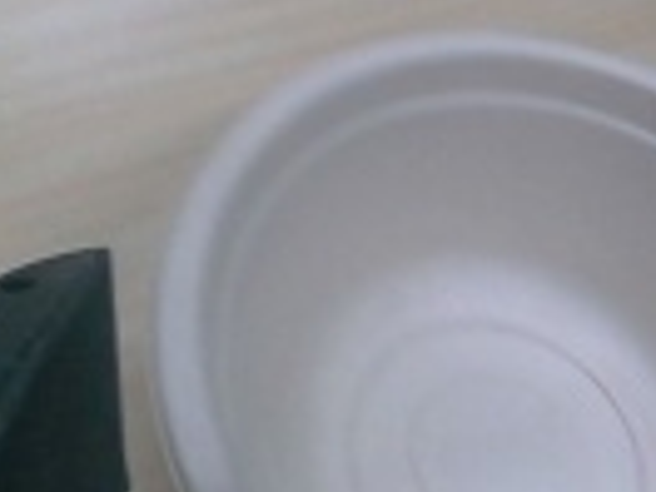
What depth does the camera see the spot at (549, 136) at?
8.3 inches
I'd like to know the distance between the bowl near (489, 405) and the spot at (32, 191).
4.0 inches
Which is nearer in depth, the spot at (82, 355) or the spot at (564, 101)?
the spot at (82, 355)
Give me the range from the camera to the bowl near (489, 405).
8.1 inches
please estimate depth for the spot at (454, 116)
8.1 inches
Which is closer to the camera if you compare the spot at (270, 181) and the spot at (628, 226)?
the spot at (270, 181)
